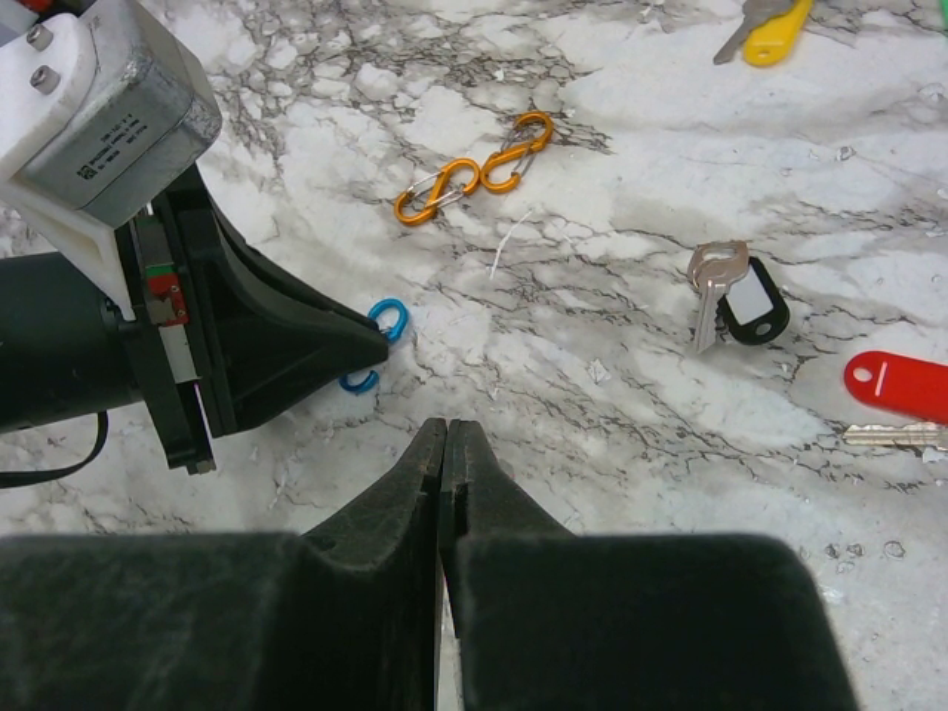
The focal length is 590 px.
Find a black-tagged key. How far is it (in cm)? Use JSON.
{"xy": [756, 311], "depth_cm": 22.4}
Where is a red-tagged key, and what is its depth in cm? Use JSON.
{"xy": [886, 381], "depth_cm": 21.2}
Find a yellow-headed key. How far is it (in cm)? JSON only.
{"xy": [768, 45], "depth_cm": 28.2}
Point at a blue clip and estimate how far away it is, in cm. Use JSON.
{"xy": [393, 334], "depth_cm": 28.7}
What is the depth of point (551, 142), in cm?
30.5
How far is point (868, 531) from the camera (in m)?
0.200
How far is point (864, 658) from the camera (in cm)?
18.7
